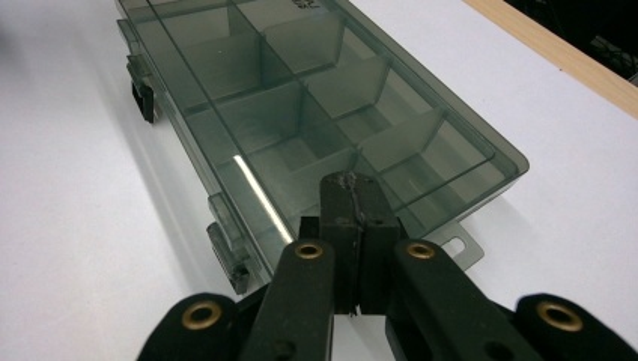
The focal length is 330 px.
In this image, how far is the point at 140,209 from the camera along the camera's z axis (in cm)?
16.5

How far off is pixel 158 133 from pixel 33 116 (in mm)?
71

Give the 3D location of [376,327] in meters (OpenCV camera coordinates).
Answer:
(0.027, 0.067, 0.148)

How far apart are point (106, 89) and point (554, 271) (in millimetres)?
286

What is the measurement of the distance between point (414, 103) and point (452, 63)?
0.344 ft

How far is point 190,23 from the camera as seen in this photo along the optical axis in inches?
8.15

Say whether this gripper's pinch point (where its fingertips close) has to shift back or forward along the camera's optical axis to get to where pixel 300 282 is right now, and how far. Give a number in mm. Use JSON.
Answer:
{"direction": "back", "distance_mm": 50}

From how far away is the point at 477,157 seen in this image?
0.565ft

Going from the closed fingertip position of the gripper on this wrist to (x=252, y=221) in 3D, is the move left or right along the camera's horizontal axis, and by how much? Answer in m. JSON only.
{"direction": "left", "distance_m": 0.033}

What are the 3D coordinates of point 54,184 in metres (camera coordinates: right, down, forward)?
(-0.136, 0.002, 0.167)

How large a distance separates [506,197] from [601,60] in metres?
1.866

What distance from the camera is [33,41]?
0.223m

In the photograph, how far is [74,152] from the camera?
7.05 inches

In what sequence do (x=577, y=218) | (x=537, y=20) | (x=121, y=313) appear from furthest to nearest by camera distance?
1. (x=537, y=20)
2. (x=577, y=218)
3. (x=121, y=313)

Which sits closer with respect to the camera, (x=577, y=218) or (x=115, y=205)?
(x=115, y=205)

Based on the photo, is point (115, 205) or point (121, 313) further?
point (115, 205)

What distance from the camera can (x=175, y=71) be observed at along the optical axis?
6.31 inches

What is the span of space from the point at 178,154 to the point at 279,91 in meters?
0.071

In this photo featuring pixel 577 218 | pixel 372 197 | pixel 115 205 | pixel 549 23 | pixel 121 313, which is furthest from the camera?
pixel 549 23

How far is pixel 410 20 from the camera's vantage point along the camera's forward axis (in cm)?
30.3

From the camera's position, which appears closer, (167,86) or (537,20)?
(167,86)

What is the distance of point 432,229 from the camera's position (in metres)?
0.132

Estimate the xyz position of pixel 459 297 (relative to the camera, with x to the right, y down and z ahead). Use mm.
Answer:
(25, 21, 58)

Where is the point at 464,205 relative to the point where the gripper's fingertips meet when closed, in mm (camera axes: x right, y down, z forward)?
(54, 4, 29)

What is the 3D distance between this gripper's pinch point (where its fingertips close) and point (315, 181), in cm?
1.9

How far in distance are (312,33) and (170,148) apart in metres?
0.115

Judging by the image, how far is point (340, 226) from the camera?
7.8 centimetres
